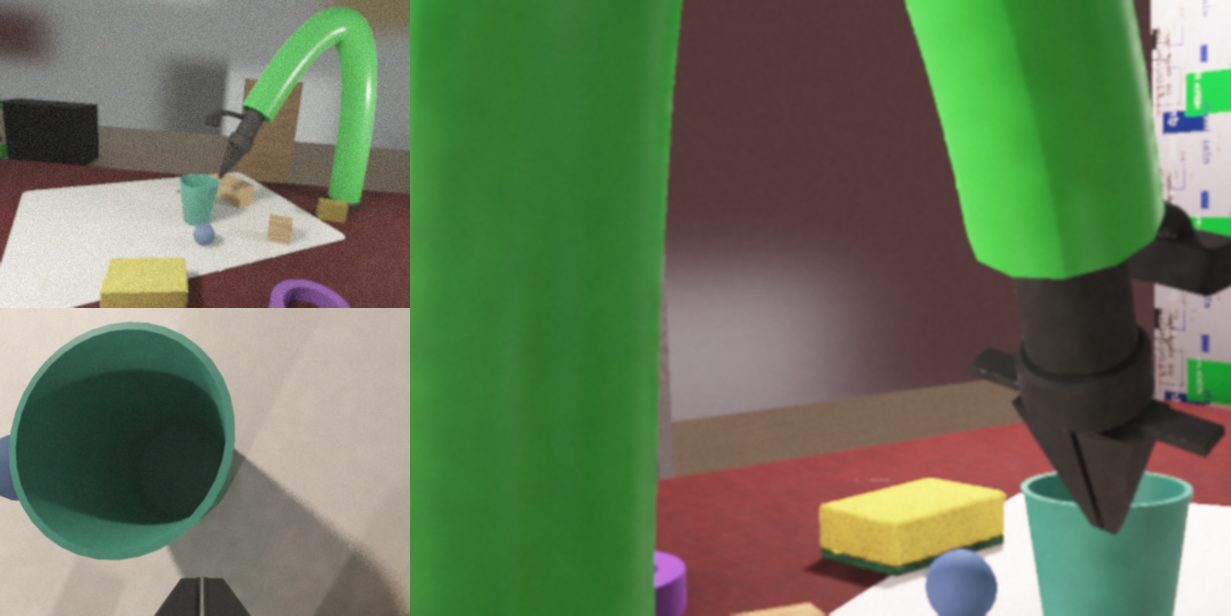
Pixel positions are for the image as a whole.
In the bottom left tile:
Question: How far away does the cup seen at (x=122, y=441) sit from the point where this was shot?
(a) 19.4 cm
(b) 30.4 cm
Answer: a

Question: Depth reading at point (x=361, y=375)?
(a) 9.2 cm
(b) 20.0 cm
(c) 4.2 cm
Answer: b

Question: Distance of point (x=242, y=427) from the lens?
(a) 12.3 cm
(b) 21.0 cm
Answer: b

Question: Tell me the distance from the viewpoint to point (x=363, y=365).
(a) 10.8 cm
(b) 5.8 cm
(c) 20.0 cm
(d) 3.1 cm
Answer: c

Question: distance point (x=361, y=375) and point (x=275, y=414)
(a) 9.2 cm
(b) 15.5 cm
(c) 5.4 cm
(d) 3.2 cm
Answer: c

Question: Quick one: depth of point (x=358, y=436)?
(a) 19.4 cm
(b) 8.9 cm
(c) 42.4 cm
Answer: a

Question: distance from point (x=242, y=325) to the cup seen at (x=122, y=441)?
(a) 10.8 cm
(b) 19.2 cm
Answer: a

